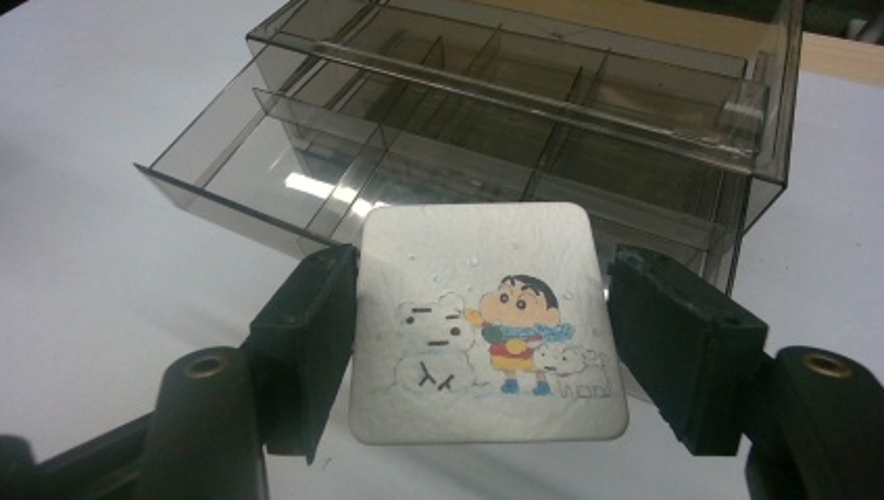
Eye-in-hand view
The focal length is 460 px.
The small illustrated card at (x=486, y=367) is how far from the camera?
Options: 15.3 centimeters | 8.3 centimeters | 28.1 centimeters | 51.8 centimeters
8.3 centimeters

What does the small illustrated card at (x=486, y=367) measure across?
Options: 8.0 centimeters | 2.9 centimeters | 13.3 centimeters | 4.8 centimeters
4.8 centimeters

